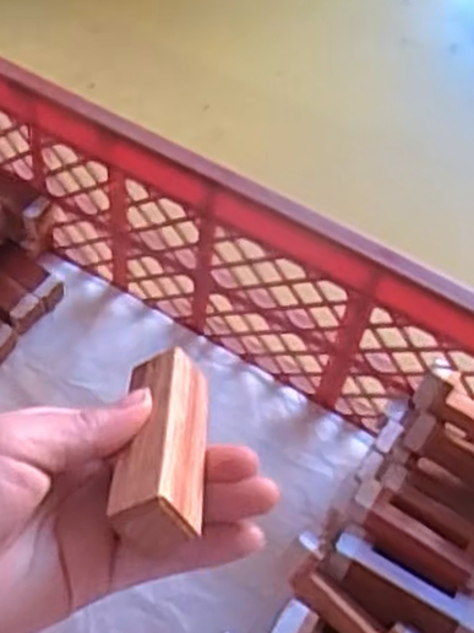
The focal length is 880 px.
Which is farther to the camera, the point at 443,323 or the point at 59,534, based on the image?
the point at 443,323

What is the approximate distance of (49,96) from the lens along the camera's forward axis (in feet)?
1.765

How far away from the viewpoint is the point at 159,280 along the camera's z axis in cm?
62.7

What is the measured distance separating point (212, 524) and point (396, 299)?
0.240 metres

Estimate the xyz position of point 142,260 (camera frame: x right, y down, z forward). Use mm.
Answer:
(-67, -40, 620)

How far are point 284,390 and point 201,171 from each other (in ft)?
0.617

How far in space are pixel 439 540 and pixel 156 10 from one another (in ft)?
1.824

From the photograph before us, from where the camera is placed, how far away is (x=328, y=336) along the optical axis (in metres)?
0.570

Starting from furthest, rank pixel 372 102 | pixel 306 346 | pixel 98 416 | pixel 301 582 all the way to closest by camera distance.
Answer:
pixel 372 102, pixel 306 346, pixel 301 582, pixel 98 416

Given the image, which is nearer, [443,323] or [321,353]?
[443,323]

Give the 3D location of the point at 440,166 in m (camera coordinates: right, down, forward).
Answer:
(0.177, -0.132, 0.772)

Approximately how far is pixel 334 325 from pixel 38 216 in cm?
22.7

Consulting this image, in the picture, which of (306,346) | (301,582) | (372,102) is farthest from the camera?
(372,102)

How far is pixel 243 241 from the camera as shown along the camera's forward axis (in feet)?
1.780

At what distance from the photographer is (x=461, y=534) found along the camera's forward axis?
49.4cm

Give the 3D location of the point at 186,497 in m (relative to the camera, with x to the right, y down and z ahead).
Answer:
(-0.017, 0.058, 0.292)

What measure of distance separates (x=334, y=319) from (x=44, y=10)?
0.472 m

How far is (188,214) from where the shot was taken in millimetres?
550

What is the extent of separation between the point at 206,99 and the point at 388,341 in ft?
1.109

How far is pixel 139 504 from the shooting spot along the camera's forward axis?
11.17 inches

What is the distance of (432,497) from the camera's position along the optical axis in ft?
1.684

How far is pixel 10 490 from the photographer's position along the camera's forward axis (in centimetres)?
28.1

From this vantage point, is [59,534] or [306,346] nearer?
[59,534]
